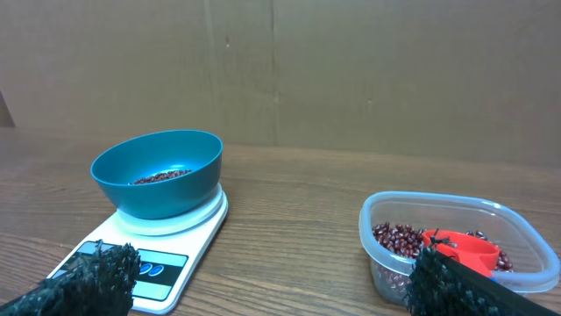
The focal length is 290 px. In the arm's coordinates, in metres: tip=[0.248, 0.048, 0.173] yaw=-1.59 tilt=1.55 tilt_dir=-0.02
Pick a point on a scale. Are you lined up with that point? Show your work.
Scale: pixel (170, 240)
Spot straight below the gripper: below the picture
Gap right in the picture ≈ -0.136 m
Gap up in the picture ≈ 0.192 m
Picture right, in the arm's axes = (cos(yaw), sin(yaw)) = (cos(-1.59), sin(-1.59)) = (-0.019, -1.000)
Picture up, in the arm's axes = (-sin(yaw), cos(yaw)) = (1.000, -0.019)
Move = gap right × picture right + gap up × picture up = -0.136 × (-0.019, -1.000) + 0.192 × (1.000, -0.019) = (0.195, 0.132) m
New position = tip + move = (0.248, 0.048) + (0.195, 0.132) = (0.443, 0.180) m
Length of the move = √(0.195² + 0.132²) = 0.235 m
Lined up (within 0.02 m)? 0.235 ≥ 0.02, so no
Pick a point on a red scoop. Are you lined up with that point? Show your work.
Red scoop: pixel (476, 257)
Spot straight below the gripper: below the picture
Gap right in the picture ≈ 0.165 m
Gap up in the picture ≈ 0.110 m
Picture right, in the arm's axes = (cos(yaw), sin(yaw)) = (cos(-1.59), sin(-1.59)) = (-0.019, -1.000)
Picture up, in the arm's axes = (-sin(yaw), cos(yaw)) = (1.000, -0.019)
Move = gap right × picture right + gap up × picture up = 0.165 × (-0.019, -1.000) + 0.110 × (1.000, -0.019) = (0.107, -0.167) m
New position = tip + move = (0.248, 0.048) + (0.107, -0.167) = (0.355, -0.119) m
Length of the move = √(0.107² + (-0.167)²) = 0.198 m
Lined up (within 0.02 m)? 0.198 ≥ 0.02, so no
